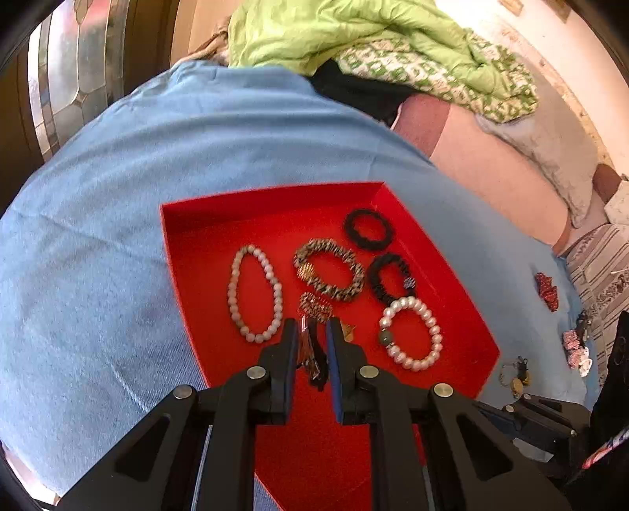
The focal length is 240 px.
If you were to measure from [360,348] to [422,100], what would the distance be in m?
0.614

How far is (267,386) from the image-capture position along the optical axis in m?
0.077

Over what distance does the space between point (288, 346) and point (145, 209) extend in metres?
0.181

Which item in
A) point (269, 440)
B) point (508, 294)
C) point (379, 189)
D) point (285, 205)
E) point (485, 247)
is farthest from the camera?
point (485, 247)

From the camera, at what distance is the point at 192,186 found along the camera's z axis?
208 mm

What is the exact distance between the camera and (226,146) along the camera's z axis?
0.799ft

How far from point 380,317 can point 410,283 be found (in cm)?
4.9

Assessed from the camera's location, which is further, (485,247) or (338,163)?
(485,247)

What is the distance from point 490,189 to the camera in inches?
20.19

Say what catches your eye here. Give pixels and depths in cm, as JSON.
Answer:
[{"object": "red tray", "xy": [452, 301], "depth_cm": 22.4}, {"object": "dark hair clip", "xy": [312, 353], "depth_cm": 11.1}]

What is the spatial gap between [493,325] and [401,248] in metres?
0.174

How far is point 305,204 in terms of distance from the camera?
0.231m

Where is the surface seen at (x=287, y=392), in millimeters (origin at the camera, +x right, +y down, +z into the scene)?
(-9, 45, 75)

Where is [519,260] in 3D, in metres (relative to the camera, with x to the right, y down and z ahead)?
(0.468, -0.005, 0.397)

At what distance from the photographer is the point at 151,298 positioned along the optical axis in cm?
14.1

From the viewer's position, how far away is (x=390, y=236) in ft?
0.827

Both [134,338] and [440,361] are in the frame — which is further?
[440,361]

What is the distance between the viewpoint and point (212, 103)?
0.297 metres
